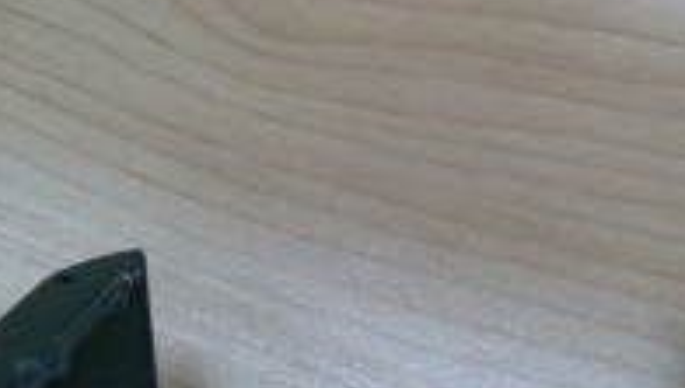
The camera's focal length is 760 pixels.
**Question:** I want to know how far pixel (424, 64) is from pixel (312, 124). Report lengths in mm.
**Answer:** 23 millimeters

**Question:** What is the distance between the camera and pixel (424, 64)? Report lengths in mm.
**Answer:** 133 millimeters

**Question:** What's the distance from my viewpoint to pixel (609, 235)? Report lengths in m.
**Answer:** 0.114 meters

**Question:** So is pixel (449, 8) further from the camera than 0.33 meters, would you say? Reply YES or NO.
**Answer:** NO

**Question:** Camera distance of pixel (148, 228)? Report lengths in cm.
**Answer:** 11.8 centimeters

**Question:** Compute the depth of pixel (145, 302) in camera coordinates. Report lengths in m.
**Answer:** 0.087 meters

